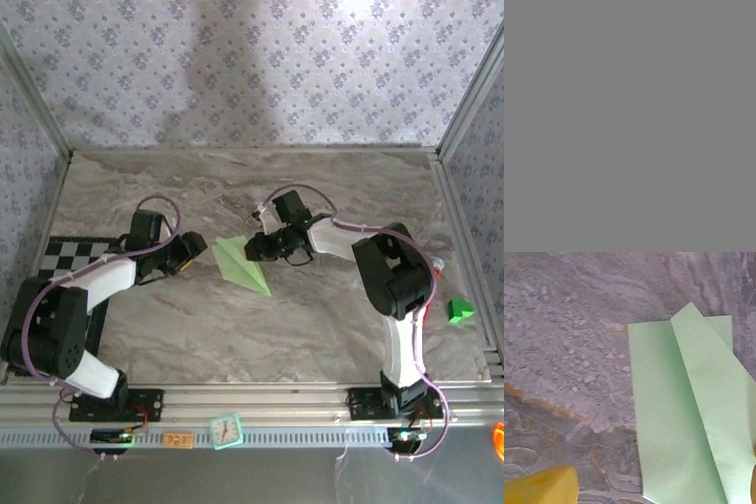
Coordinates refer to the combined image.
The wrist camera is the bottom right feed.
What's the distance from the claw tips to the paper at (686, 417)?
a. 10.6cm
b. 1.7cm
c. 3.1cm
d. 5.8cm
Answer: a
